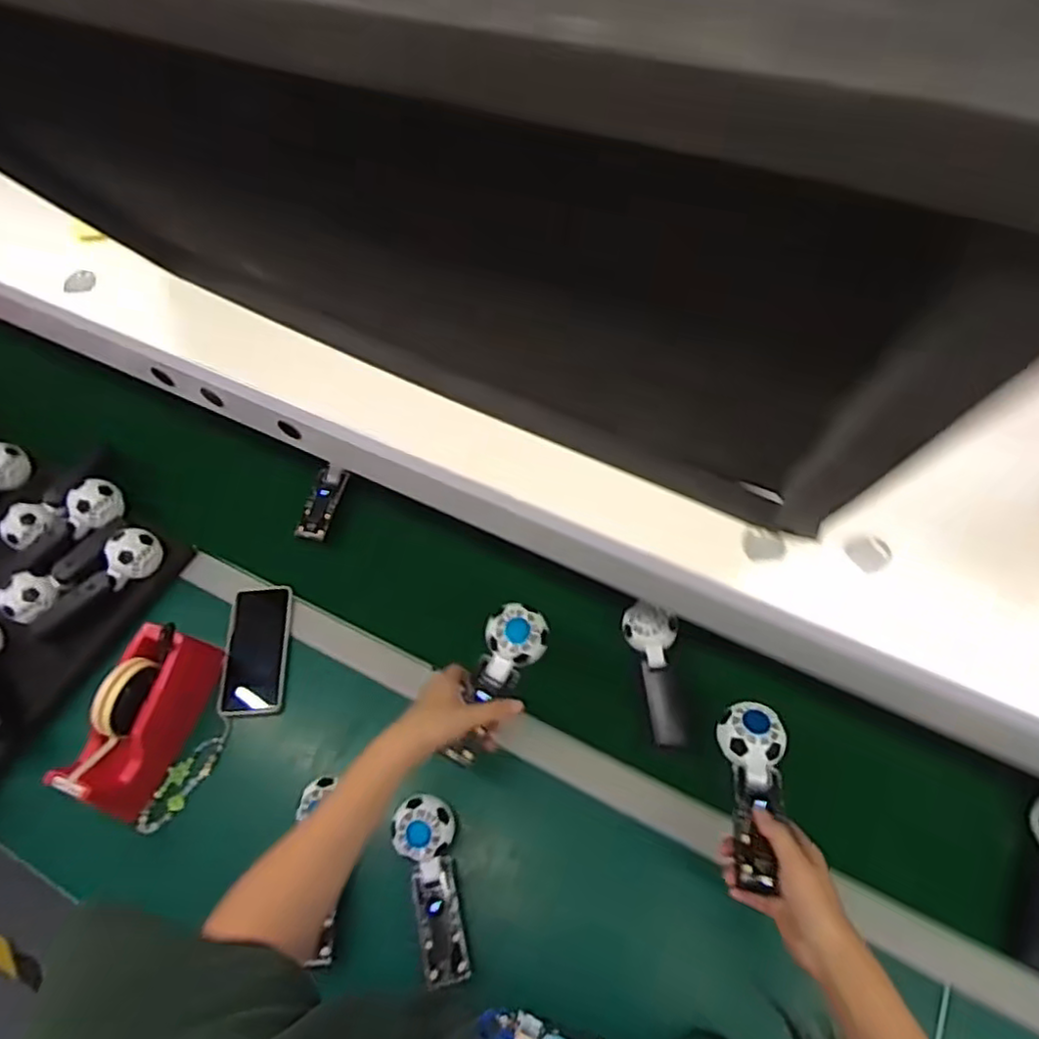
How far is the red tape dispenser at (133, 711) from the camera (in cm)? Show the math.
Edges: (189, 636), (86, 805)
Actual size ≈ 22.3 cm
Size in the image = √((189 - 86)² + (805 - 636)²) = 198 px
Focal length ≈ 670 px
Distance = focal length · actual size / size in the image = 670 · 22.3 / 198 = 75.5 cm
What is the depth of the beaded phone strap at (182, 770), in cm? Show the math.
Edges: (230, 719), (139, 834)
Actual size ≈ 16.8 cm
Size in the image = √((230 - 139)² + (834 - 719)²) = 147 px
Distance = focal length · actual size / size in the image = 670 · 16.8 / 147 = 76.6 cm
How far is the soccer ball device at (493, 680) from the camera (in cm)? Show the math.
Edges: (519, 603), (467, 765)
Actual size ≈ 17.6 cm
Size in the image = √((519 - 467)² + (765 - 603)²) = 170 px
Distance = focal length · actual size / size in the image = 670 · 17.6 / 170 = 69.4 cm
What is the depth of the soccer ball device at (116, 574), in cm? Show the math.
Edges: (30, 625), (164, 544)
Actual size ≈ 20.2 cm
Size in the image = √((164 - 30)² + (625 - 544)²) = 157 px
Distance = focal length · actual size / size in the image = 670 · 20.2 / 157 = 86.2 cm
